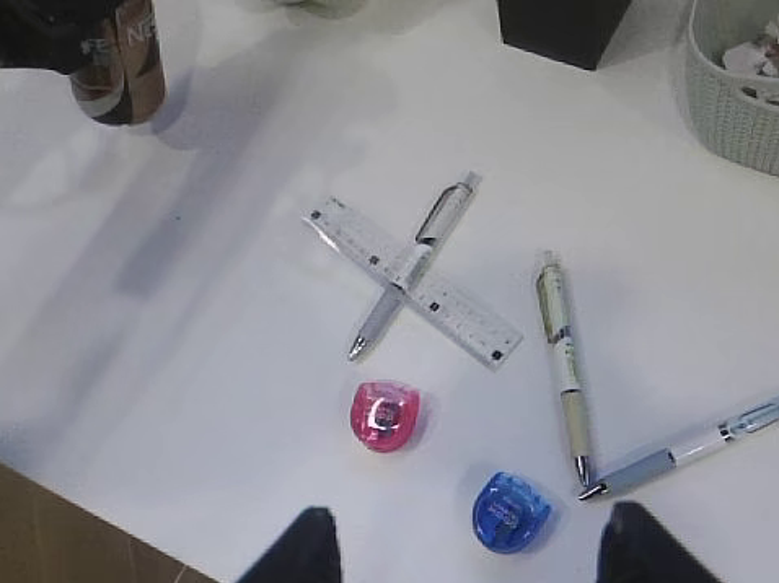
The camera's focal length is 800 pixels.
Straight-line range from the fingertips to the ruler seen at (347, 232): 0.417 m.
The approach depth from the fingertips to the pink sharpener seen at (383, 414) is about 0.310 m.
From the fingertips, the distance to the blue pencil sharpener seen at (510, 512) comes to 0.317 m.
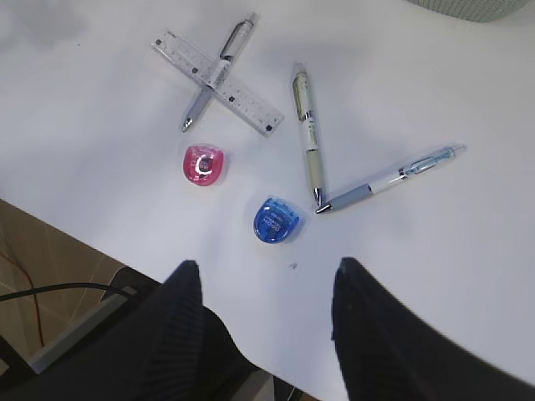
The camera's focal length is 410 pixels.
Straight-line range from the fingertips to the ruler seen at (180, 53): 0.369 m.
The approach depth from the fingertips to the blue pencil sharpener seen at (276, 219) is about 0.236 m.
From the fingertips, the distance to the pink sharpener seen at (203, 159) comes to 0.297 m.
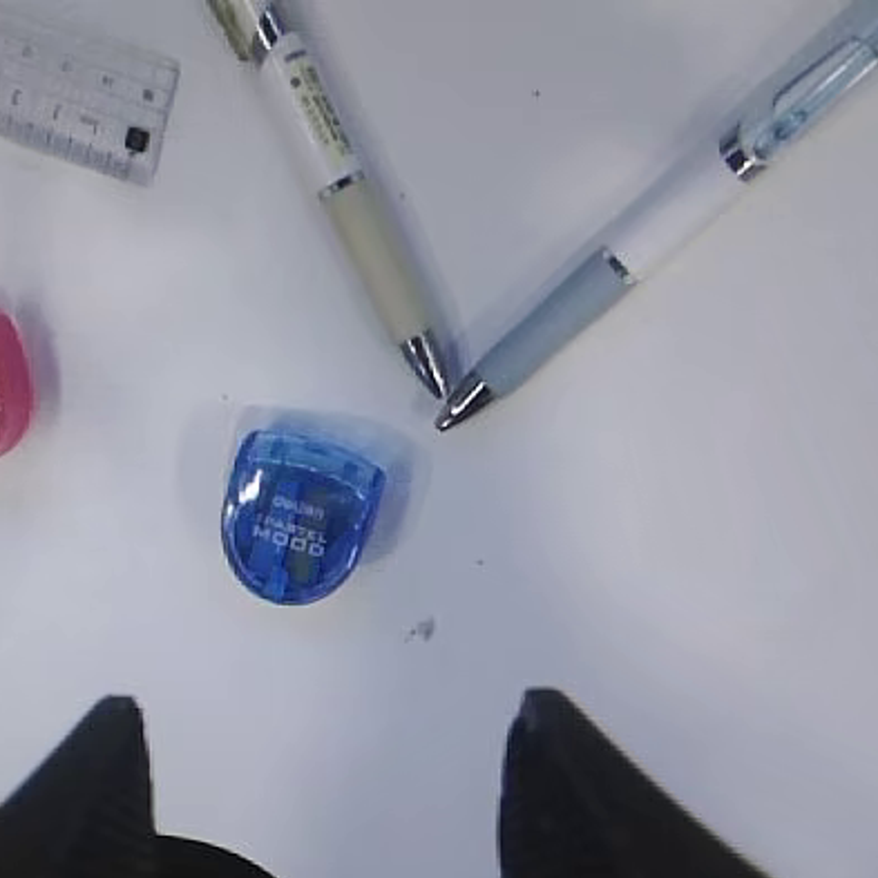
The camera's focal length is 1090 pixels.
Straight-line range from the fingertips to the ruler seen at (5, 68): 0.207 m.
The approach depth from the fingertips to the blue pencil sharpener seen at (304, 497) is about 0.140 m.
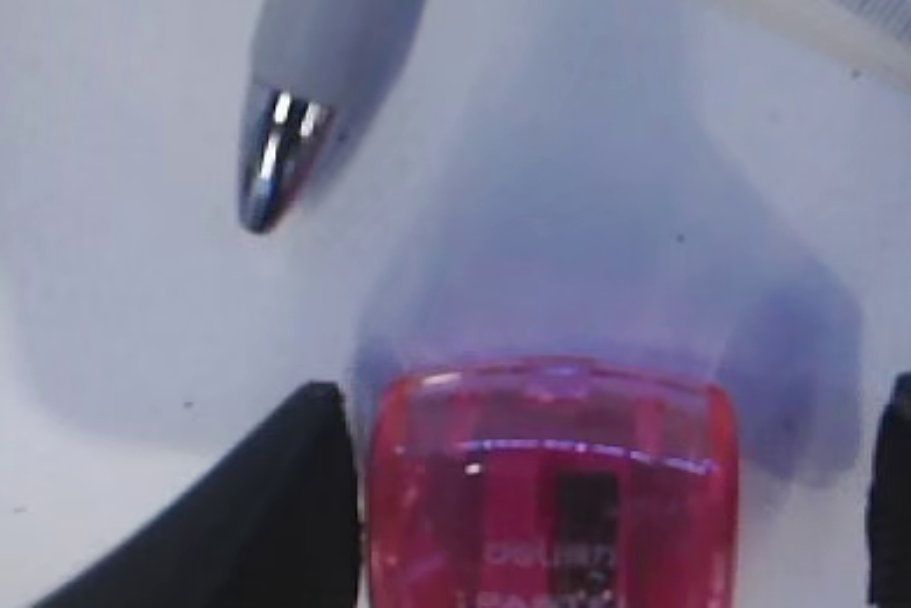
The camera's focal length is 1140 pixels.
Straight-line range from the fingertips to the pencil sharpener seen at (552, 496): 0.013 m.
